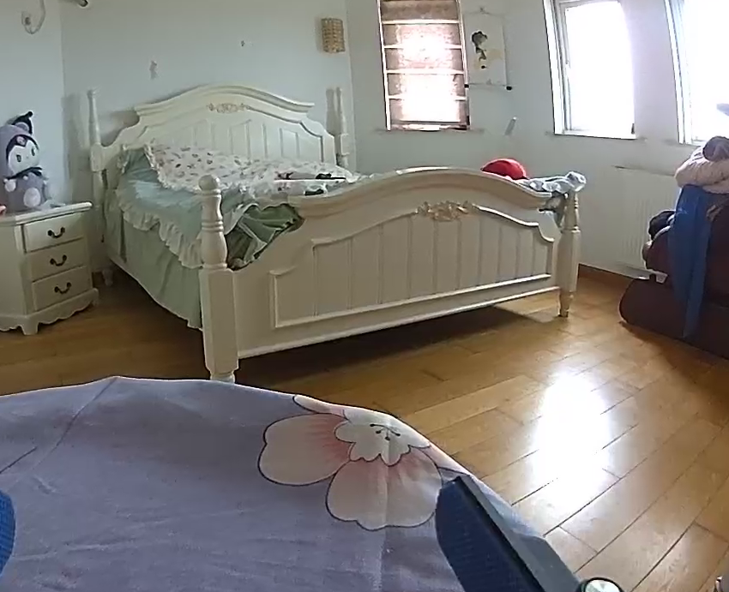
Please determine how far apart the surface at (466, 299) and the surface at (41, 58) are.
A) 1.54 meters
B) 2.71 meters
Answer: B
I want to know how far the surface at (466, 299) is from the camera.
A) 2.12 meters
B) 3.14 meters
Answer: A
What is the distance between the camera and the surface at (41, 58)?
A) 1.50 meters
B) 2.49 meters
C) 4.12 meters
Answer: B
Can you tell how far the surface at (285, 504) is from the camera?
A) 0.06 meters
B) 0.28 meters
C) 0.13 meters
D) 0.61 meters
Answer: B
For this image, determine the depth of the surface at (130, 100).
A) 6.01 meters
B) 2.98 meters
Answer: B
Checking: how far is the surface at (406, 14) from my camera right now?
A) 3.77 meters
B) 2.54 meters
C) 1.71 meters
Answer: A
